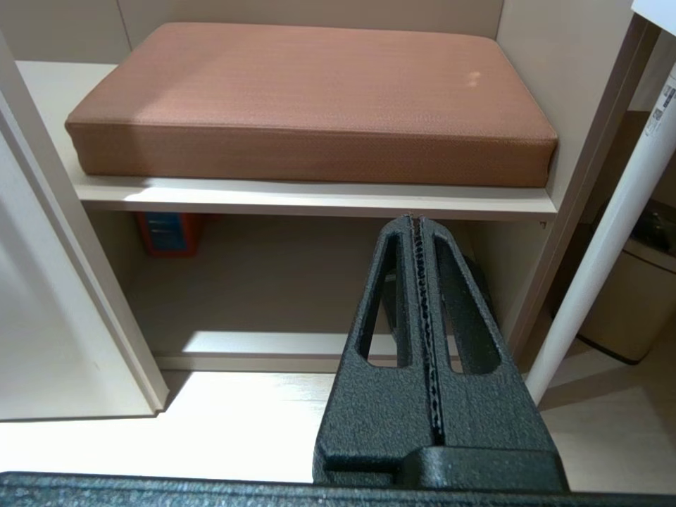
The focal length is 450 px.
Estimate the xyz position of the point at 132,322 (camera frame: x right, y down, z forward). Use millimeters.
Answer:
(-327, 110, 740)

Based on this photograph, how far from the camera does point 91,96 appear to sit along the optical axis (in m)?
0.68

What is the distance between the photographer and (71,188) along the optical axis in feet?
1.92

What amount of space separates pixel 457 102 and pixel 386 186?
16.9cm

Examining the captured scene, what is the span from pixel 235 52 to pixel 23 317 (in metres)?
0.54

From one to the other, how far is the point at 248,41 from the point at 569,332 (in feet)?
2.47

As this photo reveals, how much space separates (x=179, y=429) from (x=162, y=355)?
14.6cm

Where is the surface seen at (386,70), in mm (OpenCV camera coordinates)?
(83, -307, 756)

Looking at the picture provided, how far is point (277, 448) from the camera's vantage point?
2.657 ft

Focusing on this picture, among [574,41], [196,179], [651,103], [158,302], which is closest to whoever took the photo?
[651,103]

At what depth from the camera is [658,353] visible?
0.94 m

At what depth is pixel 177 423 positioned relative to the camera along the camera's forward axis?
0.85 metres

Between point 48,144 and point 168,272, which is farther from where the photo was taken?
point 168,272

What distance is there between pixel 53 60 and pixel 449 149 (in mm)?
906

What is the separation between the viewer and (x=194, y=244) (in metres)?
1.08

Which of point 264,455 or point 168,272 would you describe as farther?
point 168,272

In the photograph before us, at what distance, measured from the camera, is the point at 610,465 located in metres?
0.77

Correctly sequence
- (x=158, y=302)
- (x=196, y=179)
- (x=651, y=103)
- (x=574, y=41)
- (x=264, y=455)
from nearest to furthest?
(x=651, y=103) < (x=574, y=41) < (x=196, y=179) < (x=264, y=455) < (x=158, y=302)

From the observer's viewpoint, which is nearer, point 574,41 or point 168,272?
point 574,41

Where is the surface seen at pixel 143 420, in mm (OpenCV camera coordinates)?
(-357, 306, 850)

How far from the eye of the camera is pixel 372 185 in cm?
67.3

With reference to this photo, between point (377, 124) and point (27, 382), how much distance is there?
70.2 centimetres

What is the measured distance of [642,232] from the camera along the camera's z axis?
0.79 m
